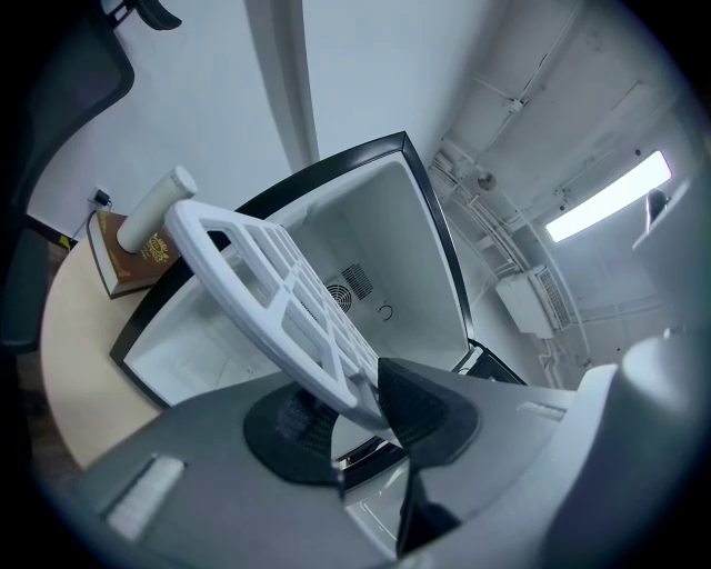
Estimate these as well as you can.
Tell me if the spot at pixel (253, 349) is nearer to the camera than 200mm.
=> no
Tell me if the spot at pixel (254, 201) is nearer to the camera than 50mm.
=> no
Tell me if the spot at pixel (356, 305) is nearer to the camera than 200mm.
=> no
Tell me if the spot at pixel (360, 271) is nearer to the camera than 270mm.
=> no
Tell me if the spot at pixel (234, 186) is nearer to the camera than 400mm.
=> no
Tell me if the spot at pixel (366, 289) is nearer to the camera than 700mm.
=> yes
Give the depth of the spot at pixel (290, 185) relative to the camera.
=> 126mm
